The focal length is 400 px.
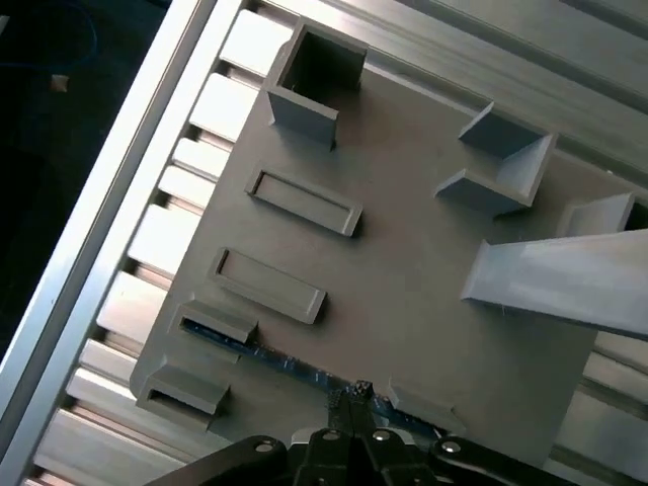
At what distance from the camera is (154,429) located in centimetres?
20.9

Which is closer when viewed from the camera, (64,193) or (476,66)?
(476,66)

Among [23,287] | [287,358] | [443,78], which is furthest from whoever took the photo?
[23,287]

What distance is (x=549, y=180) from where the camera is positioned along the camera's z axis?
213mm

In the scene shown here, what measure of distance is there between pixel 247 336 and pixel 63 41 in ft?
3.885

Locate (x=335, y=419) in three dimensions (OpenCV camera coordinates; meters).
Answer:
(0.004, 0.058, 0.135)

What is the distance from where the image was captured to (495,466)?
0.318ft

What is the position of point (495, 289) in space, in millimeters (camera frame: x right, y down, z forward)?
(77, 18, 179)

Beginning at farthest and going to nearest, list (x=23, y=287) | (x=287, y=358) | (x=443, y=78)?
(x=23, y=287), (x=443, y=78), (x=287, y=358)

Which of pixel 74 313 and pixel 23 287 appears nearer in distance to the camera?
pixel 74 313

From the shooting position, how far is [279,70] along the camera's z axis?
0.574ft

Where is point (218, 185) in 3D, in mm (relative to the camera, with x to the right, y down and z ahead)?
(-54, -33, 209)

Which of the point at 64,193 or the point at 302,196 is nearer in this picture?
the point at 302,196

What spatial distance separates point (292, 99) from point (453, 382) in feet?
0.527

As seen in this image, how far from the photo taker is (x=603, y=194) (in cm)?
21.4

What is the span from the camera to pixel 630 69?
0.223m

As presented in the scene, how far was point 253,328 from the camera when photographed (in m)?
0.198

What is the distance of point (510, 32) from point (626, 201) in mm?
114

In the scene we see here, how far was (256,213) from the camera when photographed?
208 mm

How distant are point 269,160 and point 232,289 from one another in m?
0.069

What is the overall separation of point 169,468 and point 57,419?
0.211ft

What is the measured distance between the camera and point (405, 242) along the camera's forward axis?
0.687 ft

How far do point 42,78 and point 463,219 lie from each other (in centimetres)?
120.3
